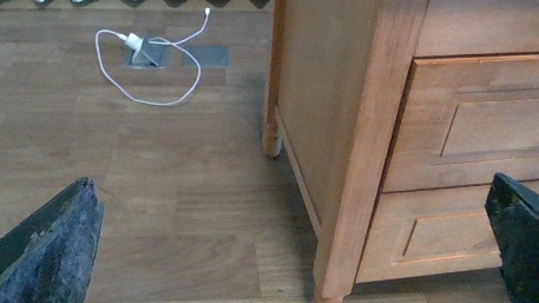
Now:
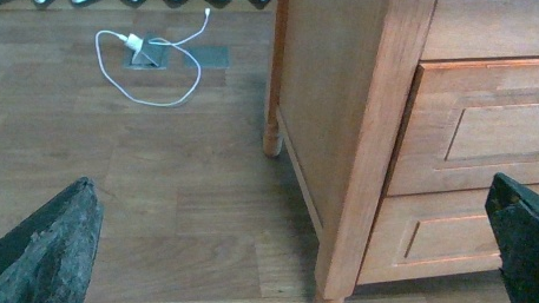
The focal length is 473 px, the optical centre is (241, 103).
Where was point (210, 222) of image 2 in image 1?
[209, 220]
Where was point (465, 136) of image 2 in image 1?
[459, 131]
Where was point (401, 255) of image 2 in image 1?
[399, 253]
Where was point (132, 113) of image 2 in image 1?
[132, 113]
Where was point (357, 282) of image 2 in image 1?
[356, 280]
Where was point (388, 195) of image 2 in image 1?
[385, 191]
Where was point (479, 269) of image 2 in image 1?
[477, 267]
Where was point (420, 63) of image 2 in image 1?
[414, 59]
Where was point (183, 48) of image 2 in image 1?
[183, 48]
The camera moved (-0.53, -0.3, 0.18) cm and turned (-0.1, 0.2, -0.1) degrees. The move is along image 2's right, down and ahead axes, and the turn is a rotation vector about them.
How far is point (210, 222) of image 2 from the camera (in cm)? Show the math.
Same point in image 1: (209, 220)
Lens distortion: small
Corrected for the turn = (209, 220) rotated by (0.1, -0.2, 0.1) degrees = (207, 219)
Parallax in x = 207 − 210 = -3 px, too small to triangulate
Depth by eye ≈ 80.0 cm
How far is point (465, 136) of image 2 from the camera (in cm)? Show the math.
Same point in image 1: (459, 131)
Lens distortion: small
Corrected for the turn = (459, 131) rotated by (0.1, -0.2, 0.1) degrees = (457, 131)
Parallax in x = 457 − 465 = -8 px, too small to triangulate
Depth by eye ≈ 43.9 cm
